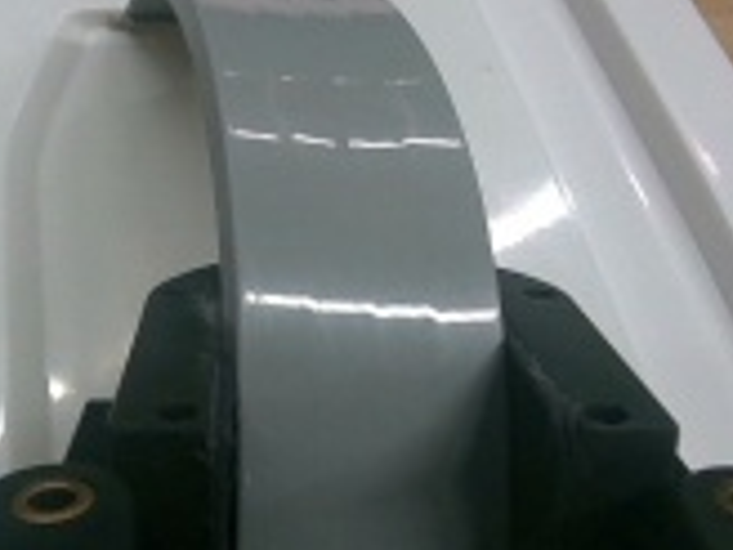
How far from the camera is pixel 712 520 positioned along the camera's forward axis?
2.84 inches

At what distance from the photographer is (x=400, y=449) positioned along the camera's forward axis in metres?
0.082

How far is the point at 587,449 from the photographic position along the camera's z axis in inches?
2.98

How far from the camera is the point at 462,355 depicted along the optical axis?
0.086m

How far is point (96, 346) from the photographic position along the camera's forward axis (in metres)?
0.124

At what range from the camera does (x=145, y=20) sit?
16.9cm

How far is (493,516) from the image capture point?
0.277 ft

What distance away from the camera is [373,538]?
8.1cm

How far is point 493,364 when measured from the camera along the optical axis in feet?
0.284
